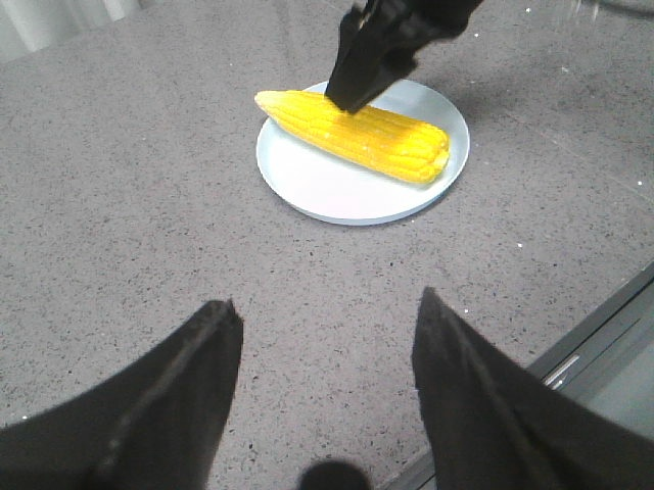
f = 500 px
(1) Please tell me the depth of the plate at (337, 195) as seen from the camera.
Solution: Maybe 417mm.
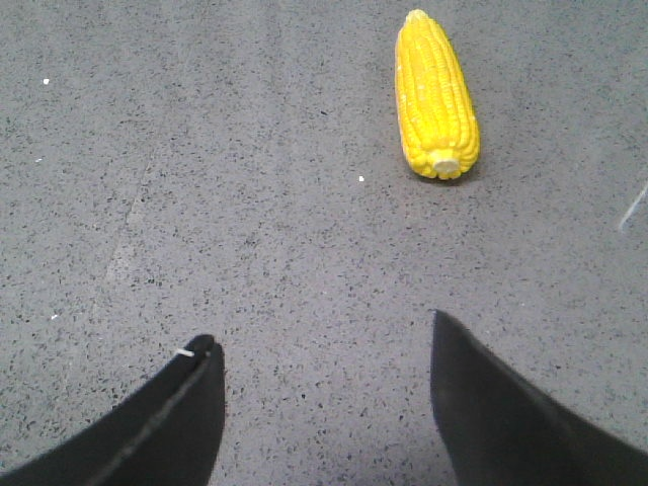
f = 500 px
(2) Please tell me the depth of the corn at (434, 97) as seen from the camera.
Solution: Maybe 339mm.
